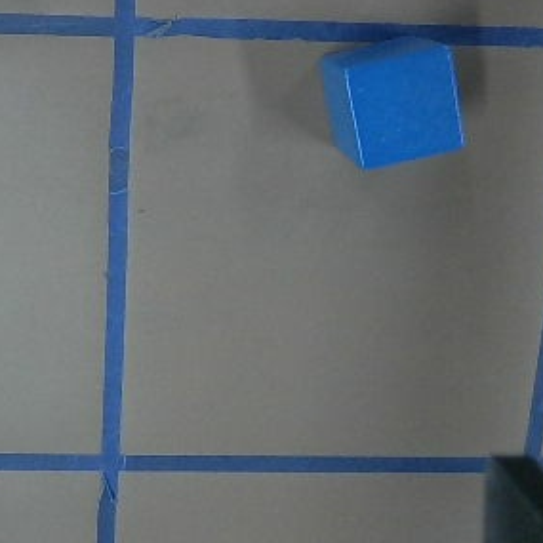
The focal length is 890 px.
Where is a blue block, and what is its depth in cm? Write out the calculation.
Location: (393, 90)
Edge pixels: (329, 115), (456, 88)
Apparent span = √((456 − 329)² + (115 − 88)²) = 130 px
Actual span ≈ 6.0 cm
Distance from the camera = focal length × actual span / apparent span = 890 × 6.0 / 130 = 41.1 cm
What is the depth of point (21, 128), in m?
0.444
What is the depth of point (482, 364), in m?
0.483
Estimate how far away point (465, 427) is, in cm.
49.1
